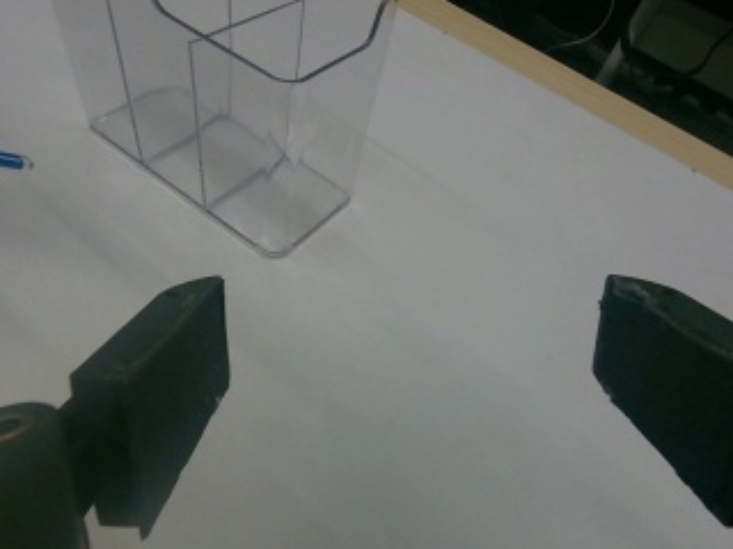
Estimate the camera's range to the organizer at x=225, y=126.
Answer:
~0.178 m
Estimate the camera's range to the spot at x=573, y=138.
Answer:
~0.321 m
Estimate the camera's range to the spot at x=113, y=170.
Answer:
~0.232 m
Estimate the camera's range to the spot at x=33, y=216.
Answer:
~0.208 m
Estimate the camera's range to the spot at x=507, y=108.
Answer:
~0.329 m
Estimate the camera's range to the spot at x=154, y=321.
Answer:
~0.076 m
